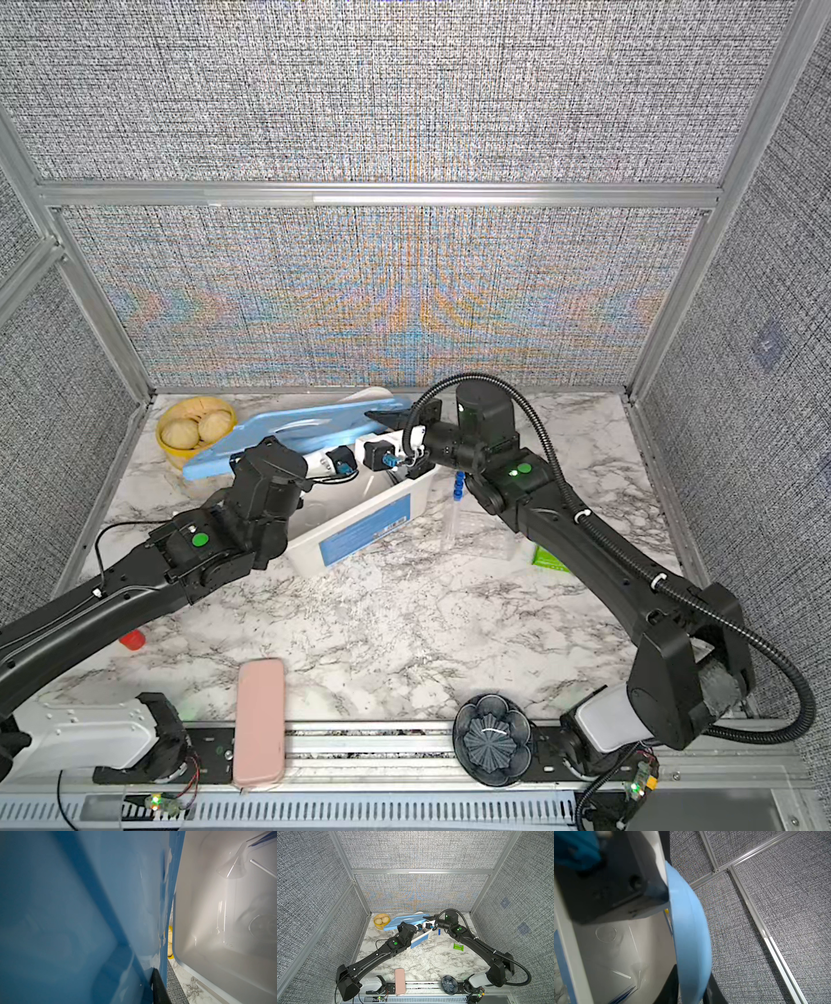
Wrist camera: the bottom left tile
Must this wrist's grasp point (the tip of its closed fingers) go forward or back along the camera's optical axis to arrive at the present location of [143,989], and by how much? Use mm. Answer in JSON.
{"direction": "back", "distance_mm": 28}

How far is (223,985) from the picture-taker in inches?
6.52

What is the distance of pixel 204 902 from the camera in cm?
27.9

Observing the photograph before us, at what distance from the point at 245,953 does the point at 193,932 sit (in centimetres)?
13.7

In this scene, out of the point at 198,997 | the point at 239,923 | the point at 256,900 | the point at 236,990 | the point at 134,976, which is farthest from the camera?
the point at 198,997

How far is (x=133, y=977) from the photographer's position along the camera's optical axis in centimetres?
6.0

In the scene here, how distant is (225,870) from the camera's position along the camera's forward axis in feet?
0.937

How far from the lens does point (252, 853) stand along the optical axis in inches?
9.43

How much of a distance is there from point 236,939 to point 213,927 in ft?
0.206

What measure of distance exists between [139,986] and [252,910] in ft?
1.098

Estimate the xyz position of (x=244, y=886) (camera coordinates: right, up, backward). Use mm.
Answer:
(268, 81, -253)

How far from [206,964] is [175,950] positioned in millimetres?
73

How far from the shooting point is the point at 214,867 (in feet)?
0.911

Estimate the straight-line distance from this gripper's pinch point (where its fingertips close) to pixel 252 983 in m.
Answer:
0.210

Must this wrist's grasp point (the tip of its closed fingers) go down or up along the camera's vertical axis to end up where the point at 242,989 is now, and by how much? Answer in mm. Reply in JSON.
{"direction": "down", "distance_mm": 55}

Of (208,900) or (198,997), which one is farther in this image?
(198,997)

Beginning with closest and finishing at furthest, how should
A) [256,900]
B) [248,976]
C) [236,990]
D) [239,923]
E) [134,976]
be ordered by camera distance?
[134,976] < [236,990] < [248,976] < [256,900] < [239,923]

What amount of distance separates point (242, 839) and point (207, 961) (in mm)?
317

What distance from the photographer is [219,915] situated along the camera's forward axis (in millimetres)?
295

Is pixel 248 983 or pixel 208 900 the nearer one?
pixel 248 983

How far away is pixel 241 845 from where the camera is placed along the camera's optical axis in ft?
0.854

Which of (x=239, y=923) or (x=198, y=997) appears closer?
(x=239, y=923)

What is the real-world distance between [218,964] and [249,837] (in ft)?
1.013

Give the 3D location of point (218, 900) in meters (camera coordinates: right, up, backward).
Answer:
(0.230, 0.056, -0.291)

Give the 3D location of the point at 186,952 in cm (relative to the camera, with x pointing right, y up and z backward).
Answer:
(12.1, -8.4, -26.6)

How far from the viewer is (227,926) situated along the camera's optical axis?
29.5 cm

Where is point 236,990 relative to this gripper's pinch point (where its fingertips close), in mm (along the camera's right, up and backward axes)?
(151, -55, -61)
